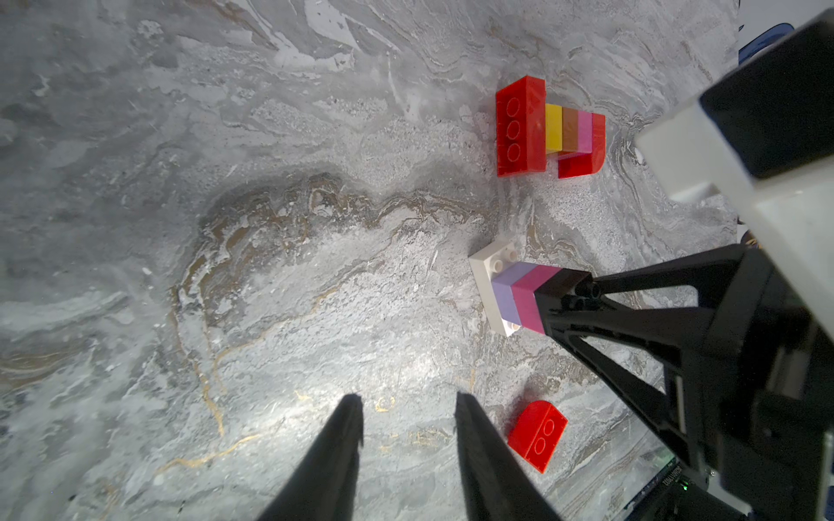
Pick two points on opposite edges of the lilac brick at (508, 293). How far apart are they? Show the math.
Real span ≈ 4.2 cm
Edges: (502, 318), (517, 262)
Apparent span = √((517 − 502)² + (318 − 262)²) = 58 px
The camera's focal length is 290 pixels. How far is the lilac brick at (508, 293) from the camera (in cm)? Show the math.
Depth = focal length × real span ÷ apparent span = 290 × 4.2 ÷ 58 = 21.0 cm
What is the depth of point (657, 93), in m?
0.346
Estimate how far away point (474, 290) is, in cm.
23.5
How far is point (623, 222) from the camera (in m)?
0.327
